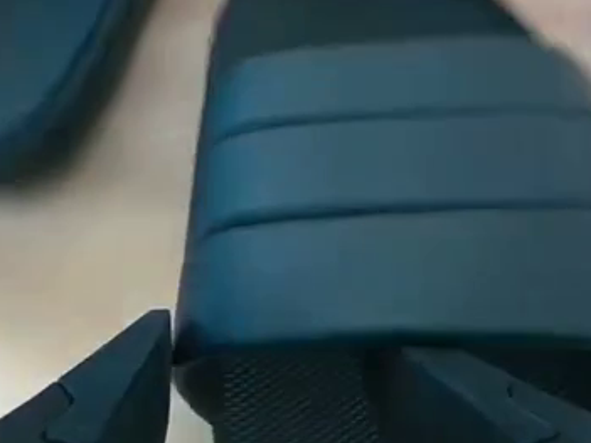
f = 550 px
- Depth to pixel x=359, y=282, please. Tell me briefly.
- The distance between the lens and pixel x=359, y=282 is 9.7 centimetres.
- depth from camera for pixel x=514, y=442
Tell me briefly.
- Looking through the camera, pixel x=514, y=442 is about 6.4 centimetres away.
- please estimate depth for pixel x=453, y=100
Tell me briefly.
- The z-distance from the camera to pixel x=453, y=100 is 12.0 centimetres.
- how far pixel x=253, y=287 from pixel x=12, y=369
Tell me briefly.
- The Euclidean distance from pixel x=253, y=287 to pixel x=12, y=369 measures 11.9 centimetres.
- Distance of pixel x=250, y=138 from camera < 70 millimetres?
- No.
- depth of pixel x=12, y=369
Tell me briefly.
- From where the picture was taken, pixel x=12, y=369 is about 17.1 centimetres away.
